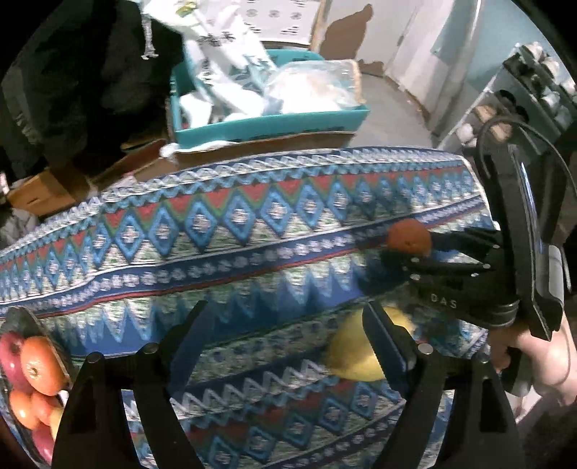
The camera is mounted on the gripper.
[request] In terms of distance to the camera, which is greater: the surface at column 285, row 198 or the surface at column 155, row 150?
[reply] the surface at column 155, row 150
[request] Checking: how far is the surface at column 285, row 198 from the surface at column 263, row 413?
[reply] about 202 millimetres
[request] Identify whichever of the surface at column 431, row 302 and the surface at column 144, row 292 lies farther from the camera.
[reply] the surface at column 144, row 292
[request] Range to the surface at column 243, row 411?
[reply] about 142 millimetres
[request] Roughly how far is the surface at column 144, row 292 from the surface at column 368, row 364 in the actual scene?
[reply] about 185 millimetres
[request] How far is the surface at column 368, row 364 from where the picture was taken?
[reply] about 137 millimetres
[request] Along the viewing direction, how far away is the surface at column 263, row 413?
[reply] about 146 millimetres
